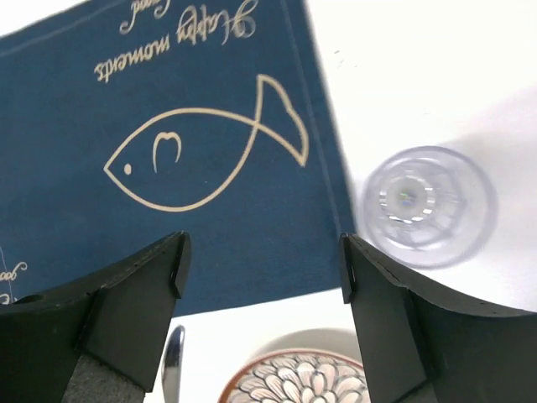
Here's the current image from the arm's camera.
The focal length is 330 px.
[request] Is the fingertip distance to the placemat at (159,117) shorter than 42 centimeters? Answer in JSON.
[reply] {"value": true}
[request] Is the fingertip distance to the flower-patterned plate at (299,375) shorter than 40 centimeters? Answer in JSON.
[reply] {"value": true}
